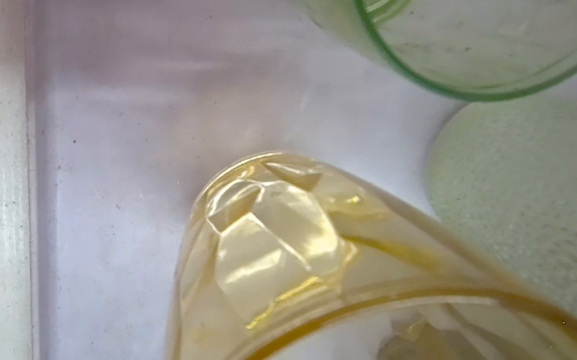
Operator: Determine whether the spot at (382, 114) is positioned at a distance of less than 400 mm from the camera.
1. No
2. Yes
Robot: 2. Yes
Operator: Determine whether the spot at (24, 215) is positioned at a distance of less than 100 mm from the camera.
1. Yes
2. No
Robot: 2. No
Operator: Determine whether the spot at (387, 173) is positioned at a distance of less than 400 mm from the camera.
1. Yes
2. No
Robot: 1. Yes
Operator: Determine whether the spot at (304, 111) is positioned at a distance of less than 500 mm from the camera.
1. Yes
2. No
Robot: 1. Yes
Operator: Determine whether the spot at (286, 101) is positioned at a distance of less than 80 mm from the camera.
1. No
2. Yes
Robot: 1. No
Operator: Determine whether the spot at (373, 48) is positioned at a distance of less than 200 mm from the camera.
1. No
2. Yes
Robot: 2. Yes
